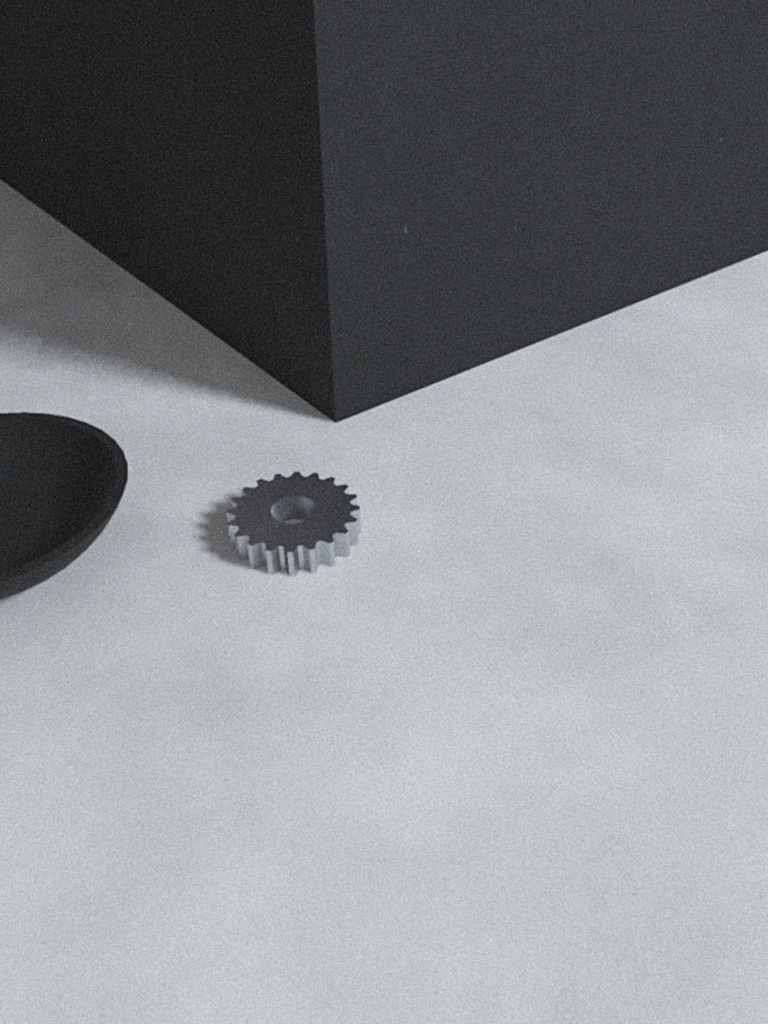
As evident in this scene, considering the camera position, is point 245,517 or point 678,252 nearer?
point 245,517

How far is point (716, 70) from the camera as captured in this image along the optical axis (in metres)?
0.32

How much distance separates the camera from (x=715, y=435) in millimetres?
277

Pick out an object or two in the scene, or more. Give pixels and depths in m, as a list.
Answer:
- gear (294,540): 0.225 m

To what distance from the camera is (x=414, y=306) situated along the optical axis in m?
0.28

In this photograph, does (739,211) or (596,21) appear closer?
(596,21)

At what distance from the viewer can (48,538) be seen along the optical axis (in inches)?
9.19

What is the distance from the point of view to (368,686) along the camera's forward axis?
0.646 feet

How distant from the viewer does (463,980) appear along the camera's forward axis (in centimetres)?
14.6

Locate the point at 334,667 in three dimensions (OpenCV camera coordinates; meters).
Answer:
(-0.011, 0.035, 0.201)

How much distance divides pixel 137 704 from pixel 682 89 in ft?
0.90

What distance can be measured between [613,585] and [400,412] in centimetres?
9.9

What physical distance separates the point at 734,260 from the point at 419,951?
1.086 feet

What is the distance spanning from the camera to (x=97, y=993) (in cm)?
14.5

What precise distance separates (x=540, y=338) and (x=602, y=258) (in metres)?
0.04

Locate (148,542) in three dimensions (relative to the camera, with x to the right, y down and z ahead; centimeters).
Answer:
(-6.3, 0.8, 23.8)

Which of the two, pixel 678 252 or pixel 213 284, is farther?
pixel 678 252

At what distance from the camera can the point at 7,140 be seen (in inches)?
17.91
